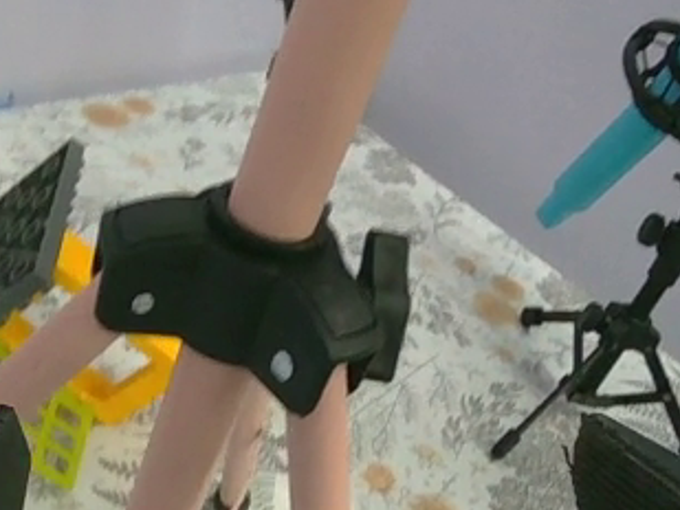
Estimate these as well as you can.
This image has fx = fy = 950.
camera proximity pixel <573, 203> vs pixel <628, 242> = Pixel <573, 203>
pixel <221, 168>/pixel <388, 297> farther from lens = Pixel <221, 168>
pixel <291, 203> camera range = 185 millimetres
